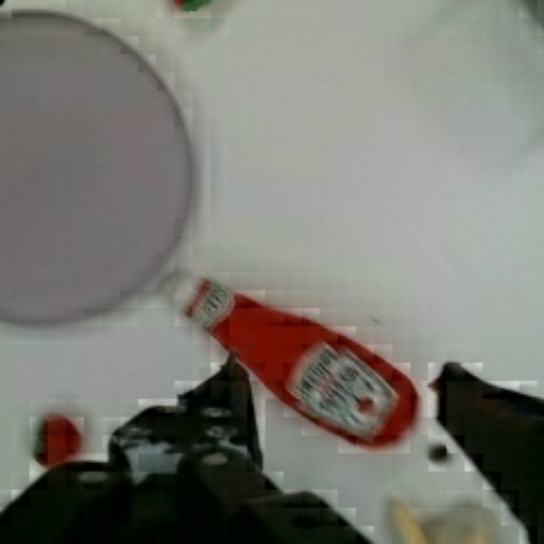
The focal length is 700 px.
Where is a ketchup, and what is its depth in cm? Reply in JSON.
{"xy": [300, 366], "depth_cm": 49.7}
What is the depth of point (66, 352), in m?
0.537
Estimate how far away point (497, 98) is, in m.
0.550
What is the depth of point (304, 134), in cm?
53.9
